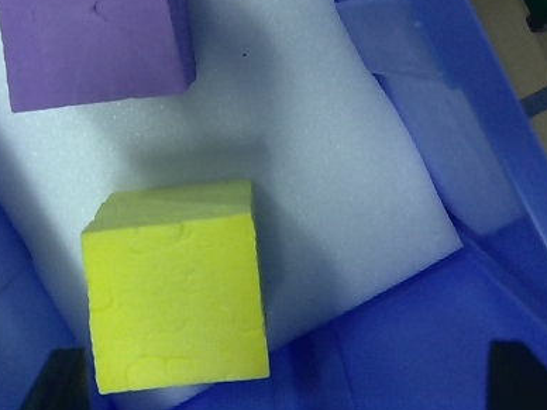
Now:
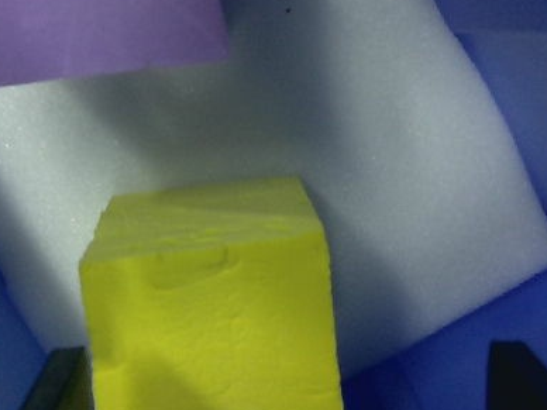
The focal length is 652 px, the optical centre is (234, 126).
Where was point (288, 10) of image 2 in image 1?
[245, 54]
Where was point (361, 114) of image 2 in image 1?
[301, 133]
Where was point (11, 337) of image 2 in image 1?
[34, 297]
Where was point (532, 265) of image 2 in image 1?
[436, 253]
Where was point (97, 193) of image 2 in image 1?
[101, 190]
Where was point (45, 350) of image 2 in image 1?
[60, 310]
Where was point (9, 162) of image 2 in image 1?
[35, 166]
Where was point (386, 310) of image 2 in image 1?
[322, 286]
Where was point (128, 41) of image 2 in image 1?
[116, 81]
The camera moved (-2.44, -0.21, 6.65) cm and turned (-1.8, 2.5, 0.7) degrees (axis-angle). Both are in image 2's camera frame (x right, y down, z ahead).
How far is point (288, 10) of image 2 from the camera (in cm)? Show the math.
In image 1: (245, 54)
Lens distortion: small
Without the rotation = (245, 54) rotated by (1.8, -2.5, -0.7) degrees = (216, 33)
Parallax in x = 216 - 288 = -72 px
Pixels from centre = 216 - 234 = -18 px
Depth = (focal length * move right - pixels from centre * move ahead) / parallax = (652 * (-2.44) - (-18) * 6.65) / (-72) = (-1590.88 - (-119.7)) / (-72) = -1471.18 / (-72) = 20.4 cm
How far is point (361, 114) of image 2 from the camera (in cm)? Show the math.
In image 1: (301, 133)
Lens distortion: small
Without the rotation = (301, 133) rotated by (1.8, -2.5, -0.7) degrees = (272, 112)
Parallax in x = 272 - 361 = -89 px
Pixels from centre = 272 - 234 = 38 px
Depth = (focal length * move right - pixels from centre * move ahead) / parallax = (652 * (-2.44) - 38 * 6.65) / (-89) = (-1590.88 - 252.7) / (-89) = -1843.58 / (-89) = 20.7 cm
